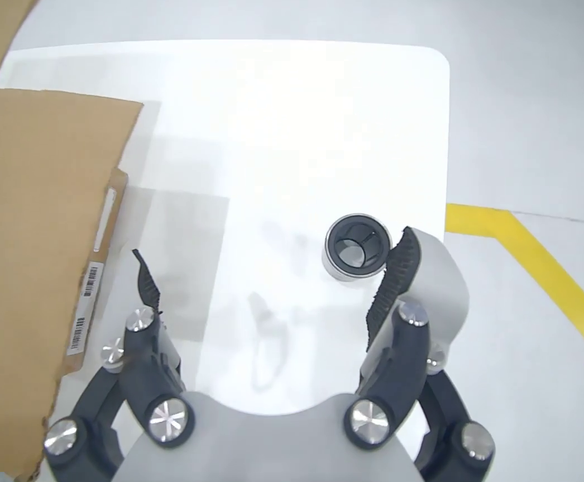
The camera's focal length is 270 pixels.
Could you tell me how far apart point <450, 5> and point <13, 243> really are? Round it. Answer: 163 centimeters
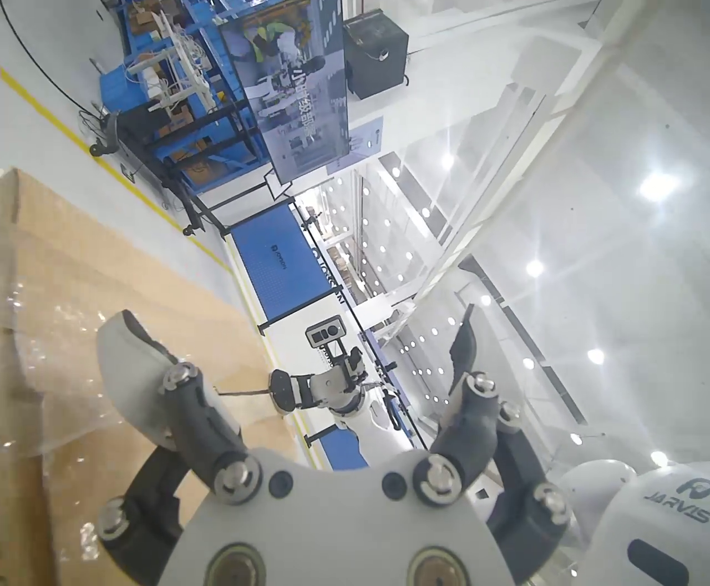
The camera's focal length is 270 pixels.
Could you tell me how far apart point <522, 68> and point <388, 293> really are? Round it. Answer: 432 centimeters
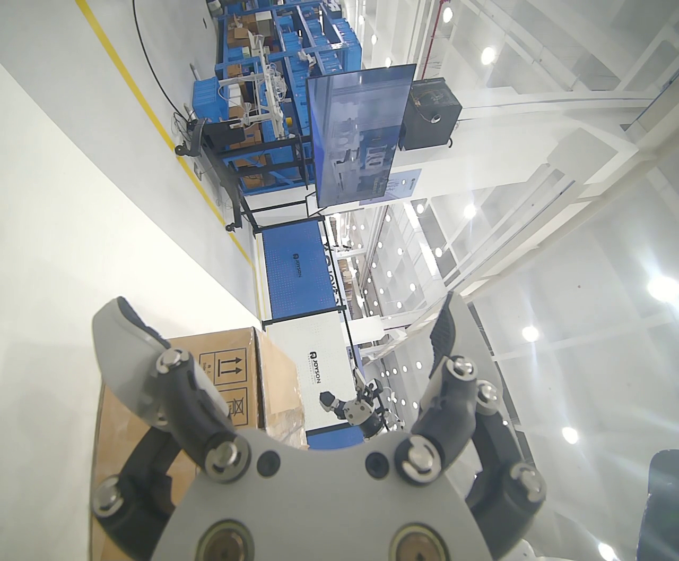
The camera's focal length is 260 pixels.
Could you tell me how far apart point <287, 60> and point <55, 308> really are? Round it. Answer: 420 centimeters
